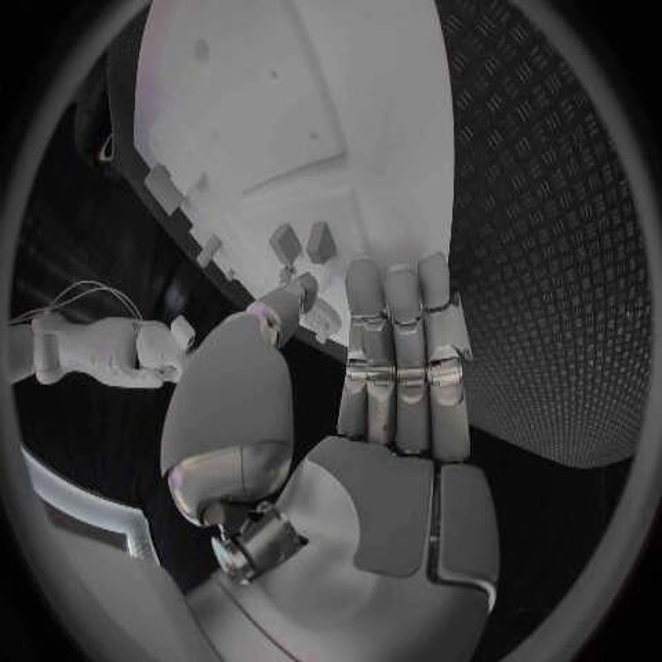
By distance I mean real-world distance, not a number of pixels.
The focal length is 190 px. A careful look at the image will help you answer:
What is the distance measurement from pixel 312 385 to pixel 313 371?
1.22 inches

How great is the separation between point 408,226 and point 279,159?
0.079 meters

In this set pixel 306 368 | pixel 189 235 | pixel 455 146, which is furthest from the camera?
pixel 306 368

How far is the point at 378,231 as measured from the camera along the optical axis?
10.4 centimetres

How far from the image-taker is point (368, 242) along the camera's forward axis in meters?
0.114

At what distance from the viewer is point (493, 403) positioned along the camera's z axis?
0.574 feet

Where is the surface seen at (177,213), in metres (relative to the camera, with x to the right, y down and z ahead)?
(-0.310, -0.188, 0.262)

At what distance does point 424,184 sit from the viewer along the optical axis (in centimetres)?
6.9

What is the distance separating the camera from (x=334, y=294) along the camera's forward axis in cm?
18.9

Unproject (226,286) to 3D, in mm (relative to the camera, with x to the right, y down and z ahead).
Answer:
(-317, -107, 491)

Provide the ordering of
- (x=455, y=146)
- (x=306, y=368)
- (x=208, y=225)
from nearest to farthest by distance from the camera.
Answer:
(x=455, y=146)
(x=208, y=225)
(x=306, y=368)

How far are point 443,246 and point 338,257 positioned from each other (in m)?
0.071

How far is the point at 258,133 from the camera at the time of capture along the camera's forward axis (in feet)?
0.255

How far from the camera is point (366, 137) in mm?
66

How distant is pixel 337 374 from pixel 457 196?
0.429m

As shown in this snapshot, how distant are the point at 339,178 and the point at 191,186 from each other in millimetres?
158

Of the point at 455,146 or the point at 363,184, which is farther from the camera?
the point at 363,184

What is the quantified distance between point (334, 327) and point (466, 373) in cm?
15.9

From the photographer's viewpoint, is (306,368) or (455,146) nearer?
(455,146)

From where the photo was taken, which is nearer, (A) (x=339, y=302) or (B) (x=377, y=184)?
(B) (x=377, y=184)

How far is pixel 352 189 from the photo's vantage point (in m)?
0.089

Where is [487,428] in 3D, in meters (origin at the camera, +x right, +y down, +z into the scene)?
(0.252, 0.128, 0.232)

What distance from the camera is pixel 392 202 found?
0.278ft
